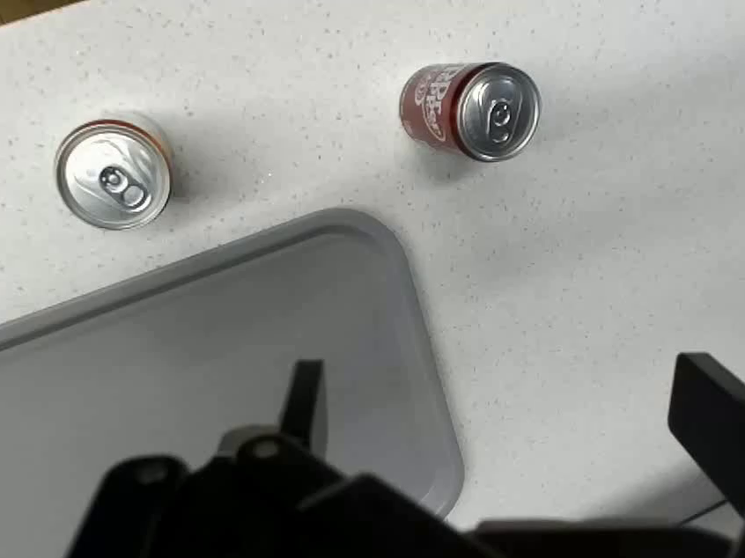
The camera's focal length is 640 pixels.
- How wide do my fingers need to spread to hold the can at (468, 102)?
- About 2.1 in
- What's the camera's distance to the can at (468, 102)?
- About 14.4 in
